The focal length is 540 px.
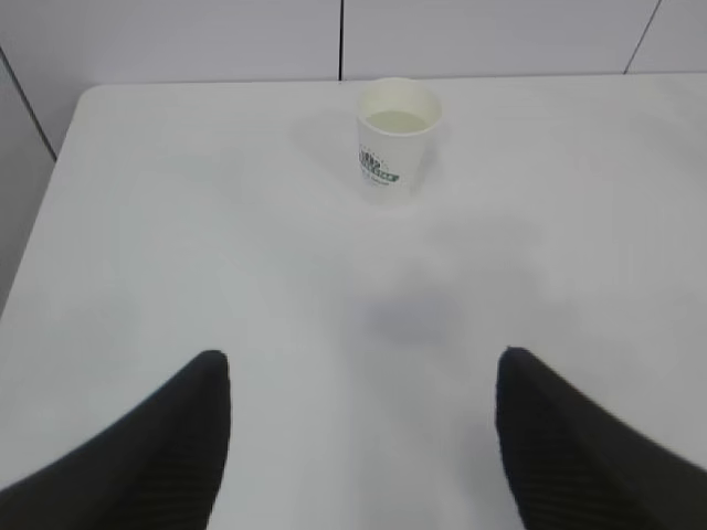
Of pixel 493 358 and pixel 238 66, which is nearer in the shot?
pixel 493 358

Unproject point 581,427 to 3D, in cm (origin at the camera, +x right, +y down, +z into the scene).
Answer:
(3.3, 2.7, 8.2)

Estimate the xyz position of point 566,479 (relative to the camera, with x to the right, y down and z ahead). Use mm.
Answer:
(31, 34, 82)

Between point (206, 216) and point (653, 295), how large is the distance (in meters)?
0.387

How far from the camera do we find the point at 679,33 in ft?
2.054

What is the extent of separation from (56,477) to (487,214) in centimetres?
46.7

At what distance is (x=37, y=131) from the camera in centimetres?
60.1

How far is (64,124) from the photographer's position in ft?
2.026

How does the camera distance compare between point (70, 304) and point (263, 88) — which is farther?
point (263, 88)

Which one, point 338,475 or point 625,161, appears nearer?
point 338,475

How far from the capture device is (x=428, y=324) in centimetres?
42.2

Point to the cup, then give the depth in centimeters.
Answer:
(394, 151), 45.2 centimeters

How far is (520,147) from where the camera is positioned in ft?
1.883

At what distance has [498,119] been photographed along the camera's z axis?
1.974 ft

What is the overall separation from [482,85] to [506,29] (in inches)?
2.74

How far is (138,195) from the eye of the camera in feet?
1.623

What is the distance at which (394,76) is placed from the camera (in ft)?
2.052

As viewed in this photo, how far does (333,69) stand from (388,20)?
0.081 metres
